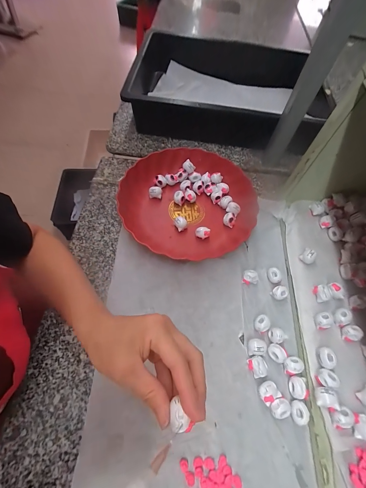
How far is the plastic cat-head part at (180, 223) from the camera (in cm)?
39.8
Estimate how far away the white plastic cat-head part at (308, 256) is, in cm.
36.5
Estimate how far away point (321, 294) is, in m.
0.329
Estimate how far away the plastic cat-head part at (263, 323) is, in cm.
32.7
